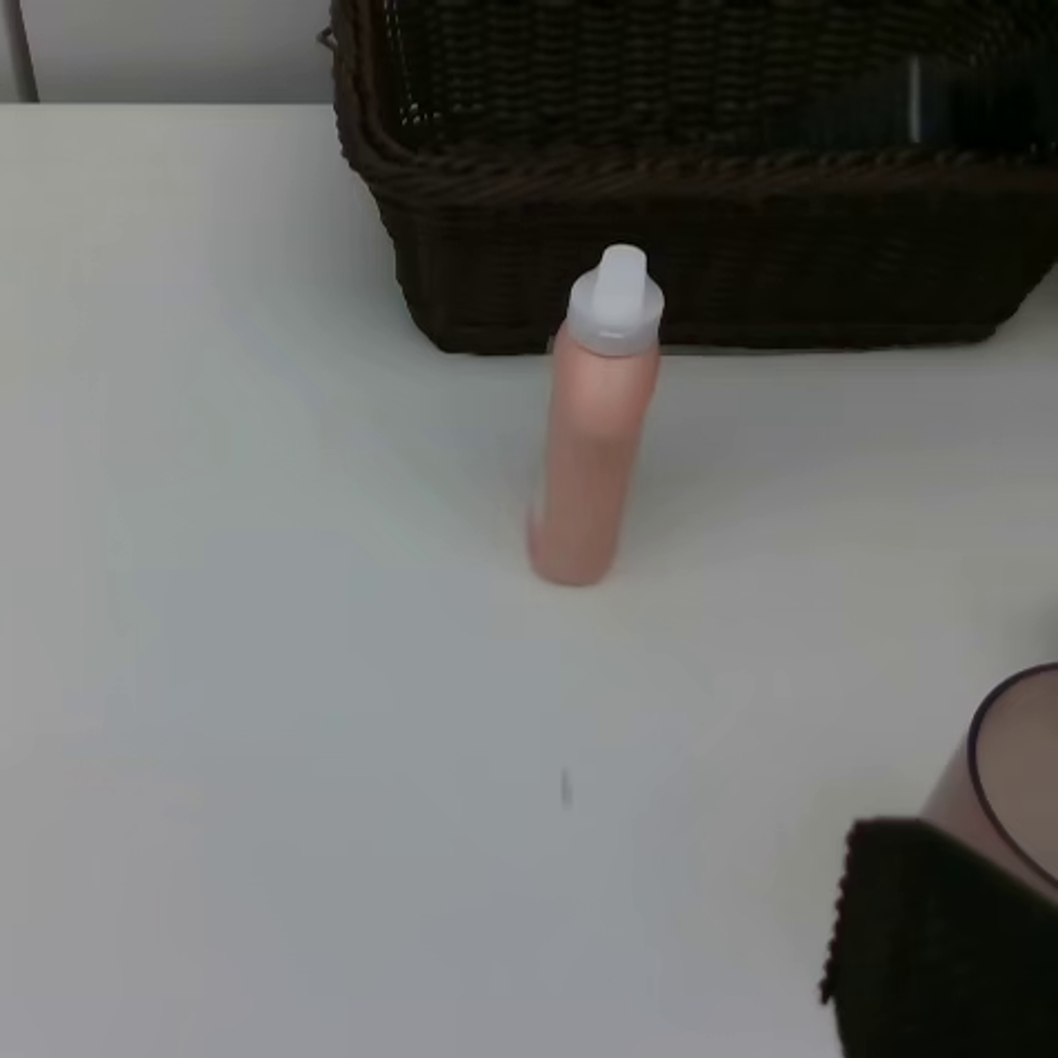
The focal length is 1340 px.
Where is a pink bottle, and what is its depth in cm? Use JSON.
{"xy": [599, 421], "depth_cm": 40.7}
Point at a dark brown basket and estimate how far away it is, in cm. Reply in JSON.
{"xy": [725, 256], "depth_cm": 49.5}
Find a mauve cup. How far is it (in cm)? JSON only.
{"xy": [1016, 754], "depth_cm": 32.5}
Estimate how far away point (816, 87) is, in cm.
61.2
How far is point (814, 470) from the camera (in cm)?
50.3
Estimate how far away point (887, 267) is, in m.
0.500
